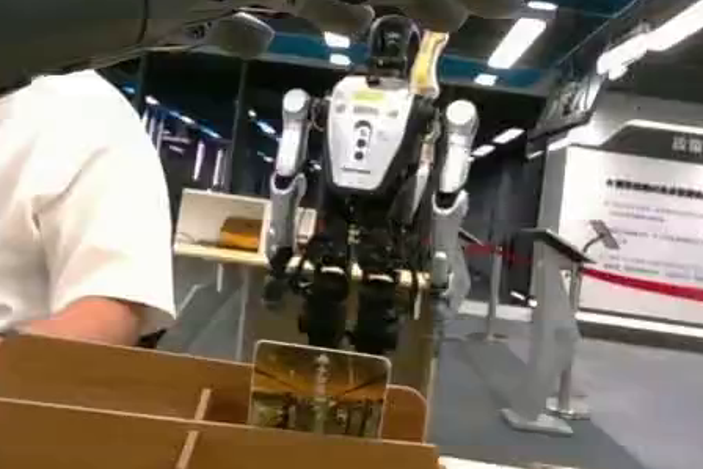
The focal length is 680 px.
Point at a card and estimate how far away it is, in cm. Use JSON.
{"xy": [319, 389], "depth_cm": 26.2}
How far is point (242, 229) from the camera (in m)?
2.748
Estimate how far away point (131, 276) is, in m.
0.759
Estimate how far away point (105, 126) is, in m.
0.828
